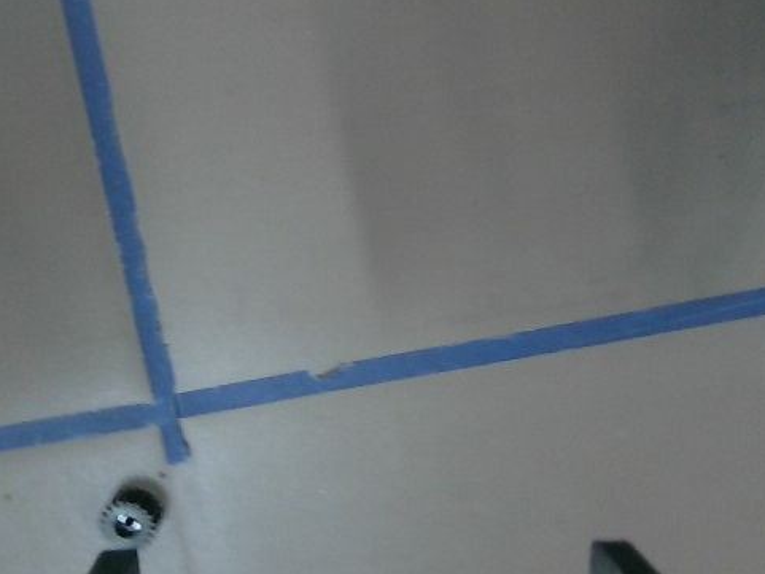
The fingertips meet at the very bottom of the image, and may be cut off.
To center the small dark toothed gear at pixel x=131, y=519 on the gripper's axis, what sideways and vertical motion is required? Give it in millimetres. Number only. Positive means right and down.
-80, 44
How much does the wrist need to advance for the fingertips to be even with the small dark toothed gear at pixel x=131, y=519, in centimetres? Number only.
12.5
